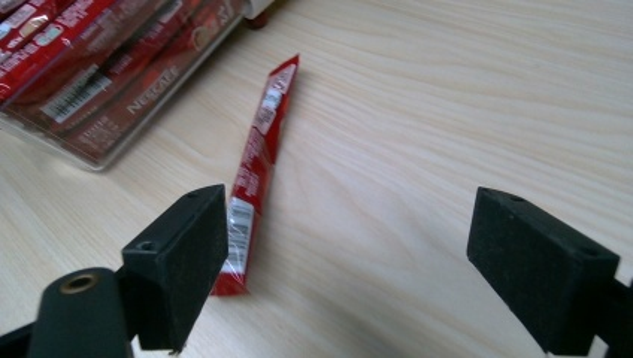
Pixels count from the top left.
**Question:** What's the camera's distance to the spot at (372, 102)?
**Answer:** Approximately 19.8 cm.

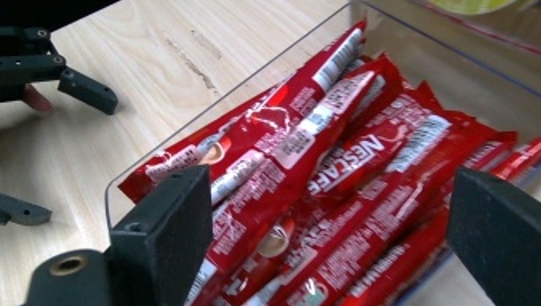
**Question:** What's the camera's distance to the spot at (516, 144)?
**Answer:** Approximately 14.2 cm.

